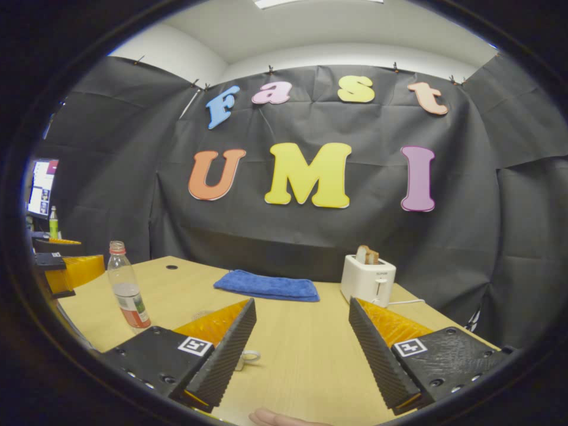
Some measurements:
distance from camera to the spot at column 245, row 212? 83.9 cm.
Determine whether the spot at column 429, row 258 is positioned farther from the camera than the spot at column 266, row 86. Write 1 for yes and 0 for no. 0
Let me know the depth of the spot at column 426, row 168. 58.2 cm.
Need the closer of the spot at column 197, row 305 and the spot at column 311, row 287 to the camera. The spot at column 197, row 305.
